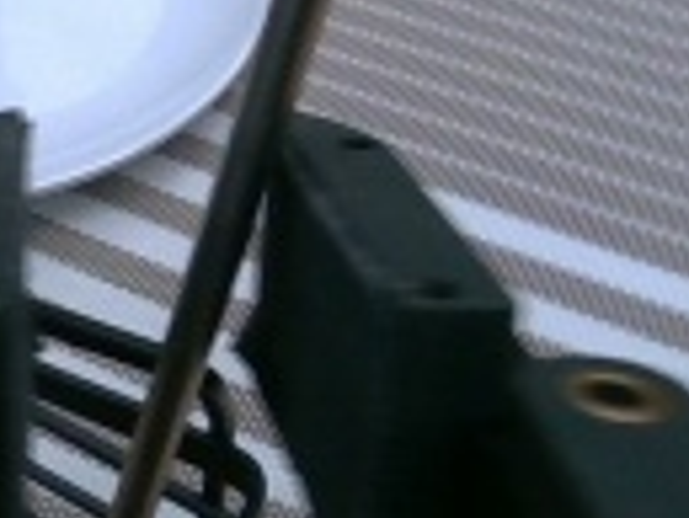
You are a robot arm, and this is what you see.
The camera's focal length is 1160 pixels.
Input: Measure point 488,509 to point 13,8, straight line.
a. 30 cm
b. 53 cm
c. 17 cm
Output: a
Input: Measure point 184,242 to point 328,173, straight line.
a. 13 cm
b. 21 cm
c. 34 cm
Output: b
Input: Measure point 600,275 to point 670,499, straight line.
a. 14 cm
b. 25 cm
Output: b
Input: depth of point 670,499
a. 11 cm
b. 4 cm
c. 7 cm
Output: c
